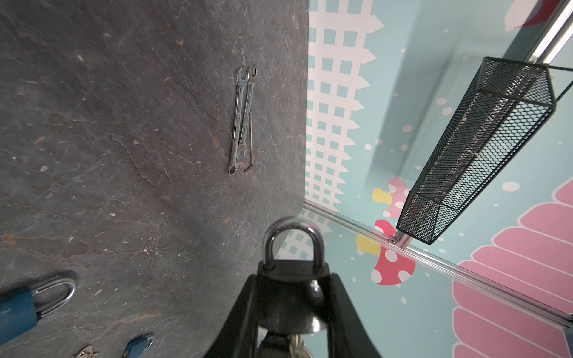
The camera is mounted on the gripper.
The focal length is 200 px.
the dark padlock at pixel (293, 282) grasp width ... 32 mm
